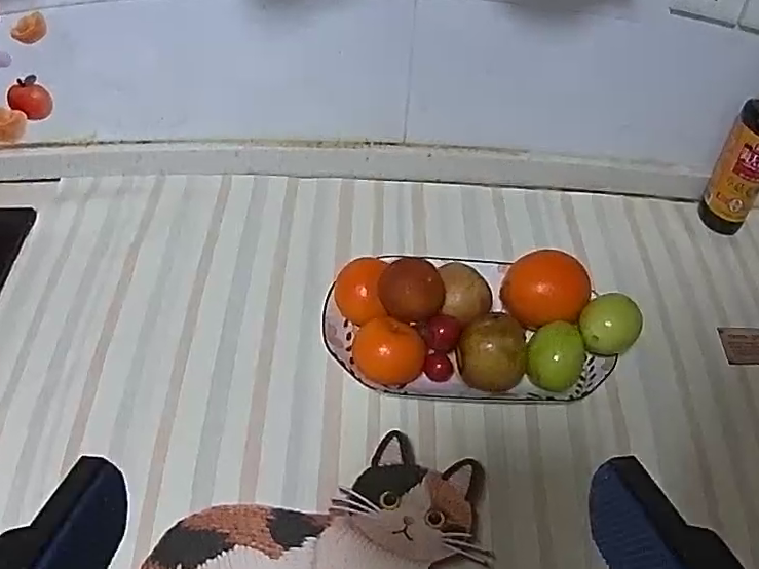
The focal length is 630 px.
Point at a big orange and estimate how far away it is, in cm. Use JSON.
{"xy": [544, 289], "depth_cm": 53.3}
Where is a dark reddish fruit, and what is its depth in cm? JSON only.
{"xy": [411, 289], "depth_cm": 50.5}
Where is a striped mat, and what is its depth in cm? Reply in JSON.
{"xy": [166, 306], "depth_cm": 60.0}
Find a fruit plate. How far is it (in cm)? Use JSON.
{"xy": [592, 378], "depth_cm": 52.9}
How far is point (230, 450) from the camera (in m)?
0.505
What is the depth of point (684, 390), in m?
0.547
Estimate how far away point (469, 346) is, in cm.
50.7
